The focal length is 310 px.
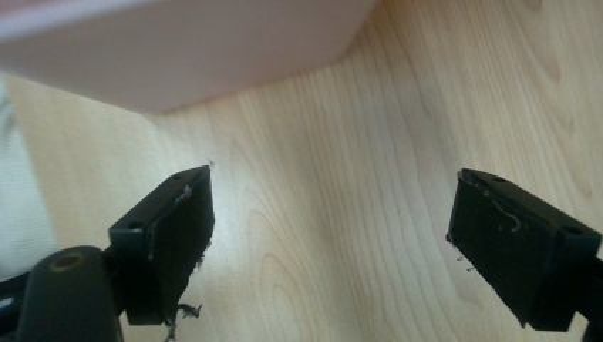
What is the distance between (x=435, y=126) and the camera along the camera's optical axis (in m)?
0.209

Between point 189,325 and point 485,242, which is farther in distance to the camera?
point 189,325

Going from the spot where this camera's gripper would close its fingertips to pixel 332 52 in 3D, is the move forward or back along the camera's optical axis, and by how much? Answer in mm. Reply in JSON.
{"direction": "forward", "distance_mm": 62}

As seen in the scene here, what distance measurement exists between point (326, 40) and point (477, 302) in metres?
0.201

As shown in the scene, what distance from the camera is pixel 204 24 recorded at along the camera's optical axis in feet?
0.316

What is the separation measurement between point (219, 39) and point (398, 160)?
0.142 m

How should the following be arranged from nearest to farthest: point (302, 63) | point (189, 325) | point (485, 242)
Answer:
point (485, 242)
point (302, 63)
point (189, 325)

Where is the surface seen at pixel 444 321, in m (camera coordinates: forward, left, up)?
(0.213, -0.100, -0.104)

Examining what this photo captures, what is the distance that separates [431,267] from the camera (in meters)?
0.212

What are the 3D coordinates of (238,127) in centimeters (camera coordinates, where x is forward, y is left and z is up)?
(20.1, 4.1, 2.8)

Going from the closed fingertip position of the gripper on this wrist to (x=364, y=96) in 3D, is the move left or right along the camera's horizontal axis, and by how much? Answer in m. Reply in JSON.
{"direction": "right", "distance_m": 0.034}

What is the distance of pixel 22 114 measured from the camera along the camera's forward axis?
192 millimetres

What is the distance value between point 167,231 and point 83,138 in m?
0.168

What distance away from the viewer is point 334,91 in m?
0.204

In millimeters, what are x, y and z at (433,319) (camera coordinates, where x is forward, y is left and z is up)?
(213, -91, -103)

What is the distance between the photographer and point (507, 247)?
7.5cm

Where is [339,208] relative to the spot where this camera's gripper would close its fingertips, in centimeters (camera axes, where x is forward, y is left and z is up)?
(9.4, -1.7, -1.9)

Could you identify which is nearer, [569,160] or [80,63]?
[80,63]

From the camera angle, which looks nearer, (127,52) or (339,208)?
(127,52)

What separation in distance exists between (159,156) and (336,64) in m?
0.129

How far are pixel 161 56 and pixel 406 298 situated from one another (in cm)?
20.4

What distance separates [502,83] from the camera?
8.32 inches

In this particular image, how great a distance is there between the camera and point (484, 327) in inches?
8.47

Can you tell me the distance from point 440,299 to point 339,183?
0.108 metres

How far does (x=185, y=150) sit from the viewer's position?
199mm

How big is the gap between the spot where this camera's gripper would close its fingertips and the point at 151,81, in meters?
0.089

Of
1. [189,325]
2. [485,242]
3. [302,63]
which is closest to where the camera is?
[485,242]
